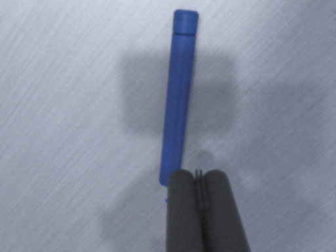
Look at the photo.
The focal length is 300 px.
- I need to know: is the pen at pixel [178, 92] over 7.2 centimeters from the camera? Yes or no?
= Yes.
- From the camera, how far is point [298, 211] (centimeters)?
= 16.6
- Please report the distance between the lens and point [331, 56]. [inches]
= 5.2
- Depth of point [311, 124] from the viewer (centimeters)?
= 14.6
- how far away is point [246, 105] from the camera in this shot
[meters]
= 0.142
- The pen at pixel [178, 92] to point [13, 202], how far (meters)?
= 0.111
